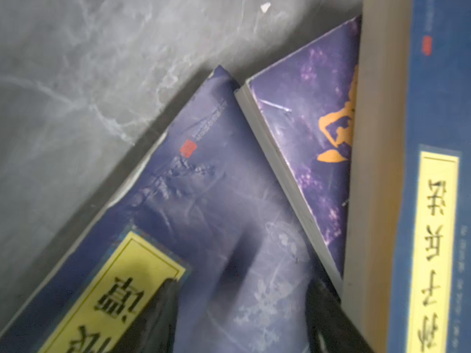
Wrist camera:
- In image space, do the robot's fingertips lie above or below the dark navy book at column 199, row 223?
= Below
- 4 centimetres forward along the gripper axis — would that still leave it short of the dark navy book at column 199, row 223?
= No
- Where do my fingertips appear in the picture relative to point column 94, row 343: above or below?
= Above
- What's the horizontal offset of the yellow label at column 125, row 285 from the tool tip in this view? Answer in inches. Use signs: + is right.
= -1.9
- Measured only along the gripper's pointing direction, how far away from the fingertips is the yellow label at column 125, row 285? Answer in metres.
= 0.009
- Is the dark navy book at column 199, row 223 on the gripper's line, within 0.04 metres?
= Yes
